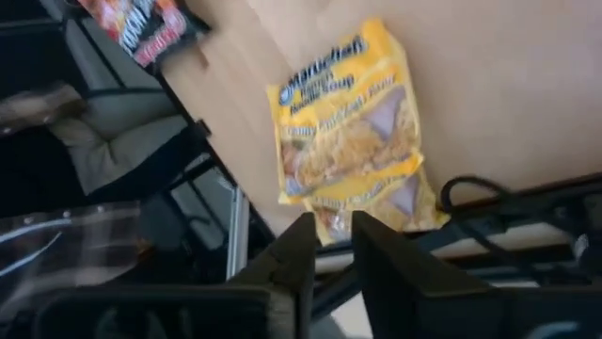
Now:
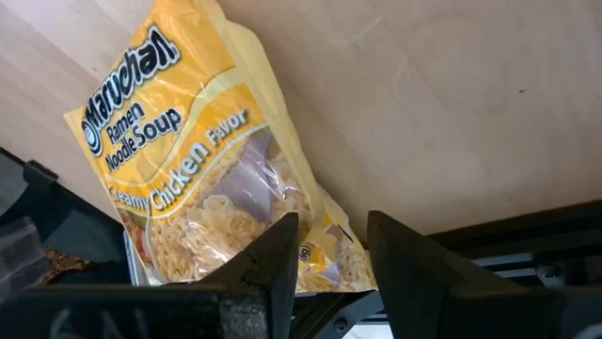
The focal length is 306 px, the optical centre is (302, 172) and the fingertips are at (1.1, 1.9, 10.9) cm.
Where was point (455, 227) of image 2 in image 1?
[516, 188]
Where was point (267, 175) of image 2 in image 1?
[395, 113]
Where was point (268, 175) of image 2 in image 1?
[395, 113]
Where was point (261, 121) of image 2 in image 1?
[400, 82]
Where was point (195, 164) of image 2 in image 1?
[355, 105]
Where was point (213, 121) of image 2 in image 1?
[373, 82]
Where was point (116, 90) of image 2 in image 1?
[318, 67]
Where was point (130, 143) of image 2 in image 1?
[316, 94]
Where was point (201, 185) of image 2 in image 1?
[355, 116]
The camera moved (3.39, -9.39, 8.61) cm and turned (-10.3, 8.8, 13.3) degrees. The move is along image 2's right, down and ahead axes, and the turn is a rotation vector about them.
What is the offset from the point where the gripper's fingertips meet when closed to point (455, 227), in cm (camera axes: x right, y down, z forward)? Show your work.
Same point in image 1: (516, 188)
Lens distortion: small
Without the rotation = (516, 188) rotated by (10.3, -8.8, -13.3) degrees = (448, 93)
Parallax in y = 93 - 227 = -134 px
Pixels from centre = 93 - 172 = -79 px
Depth = (focal length * move down - pixels from centre * move ahead) / parallax = (306 * (-9.39) - (-79) * 8.61) / (-134) = (-2873.34 - (-680.19)) / (-134) = -2193.15 / (-134) = 16.4 cm
Right of the camera = (x - centre x) * depth / focal length = (455 - 302) * 16.4 / 306 = 8.2 cm
Down from the camera = (y - centre y) * depth / focal length = (227 - 172) * 16.4 / 306 = 2.9 cm
From the fingertips = (right, down, depth) - fingertips = (8.2, 2.9, 16.4) - (1.1, 1.9, 10.9) = (7.1, 1.0, 5.5) cm
Would closing now pinch that exact spot? no
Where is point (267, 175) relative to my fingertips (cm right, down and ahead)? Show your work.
Same point in image 1: (395, 113)
Lens distortion: small
Without the rotation = (395, 113) rotated by (10.3, -8.8, -13.3) degrees = (327, 41)
Parallax in y = 41 - 175 = -134 px
Pixels from centre = 41 - 172 = -131 px
Depth = (focal length * move down - pixels from centre * move ahead) / parallax = (306 * (-9.39) - (-131) * 8.61) / (-134) = (-2873.34 - (-1127.91)) / (-134) = -1745.43 / (-134) = 13.0 cm
Right of the camera = (x - centre x) * depth / focal length = (267 - 302) * 13.0 / 306 = -1.5 cm
Down from the camera = (y - centre y) * depth / focal length = (175 - 172) * 13.0 / 306 = 0.1 cm
From the fingertips = (right, down, depth) - fingertips = (-1.5, 0.1, 13.0) - (1.1, 1.9, 10.9) = (-2.6, -1.8, 2.1) cm
Would closing now pinch that exact spot? no
